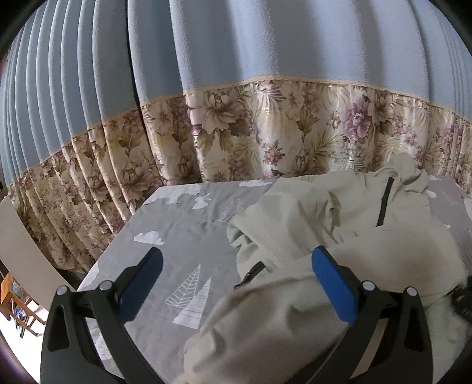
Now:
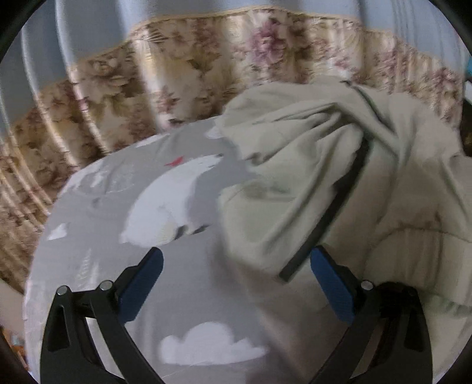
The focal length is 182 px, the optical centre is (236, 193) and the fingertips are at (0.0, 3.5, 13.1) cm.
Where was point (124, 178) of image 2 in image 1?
[234, 212]
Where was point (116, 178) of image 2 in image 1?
[225, 211]
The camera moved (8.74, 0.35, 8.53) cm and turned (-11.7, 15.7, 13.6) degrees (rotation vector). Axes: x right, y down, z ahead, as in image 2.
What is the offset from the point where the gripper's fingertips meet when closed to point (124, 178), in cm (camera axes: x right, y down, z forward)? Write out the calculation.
Same point in image 1: (234, 212)
Lens distortion: too large to triangulate
Depth by eye ≈ 25.8 cm
Right of the camera ≈ -18.5 cm
Down from the camera ≈ -2.5 cm
From the fingertips = (right, down, depth) - fingertips = (-18.5, -2.5, 25.8) - (0.0, 3.5, 13.1) = (-18.5, -6.0, 12.7) cm
If I closed now, would that point be between the fingertips? no
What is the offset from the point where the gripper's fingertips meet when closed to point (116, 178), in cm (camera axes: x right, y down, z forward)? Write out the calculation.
Same point in image 1: (225, 211)
Lens distortion: too large to triangulate
Depth by eye ≈ 26.2 cm
Right of the camera ≈ -20.6 cm
Down from the camera ≈ -2.5 cm
From the fingertips = (right, down, depth) - fingertips = (-20.6, -2.5, 26.2) - (0.0, 3.5, 13.1) = (-20.6, -6.0, 13.1) cm
If I closed now, would that point be between the fingertips? no
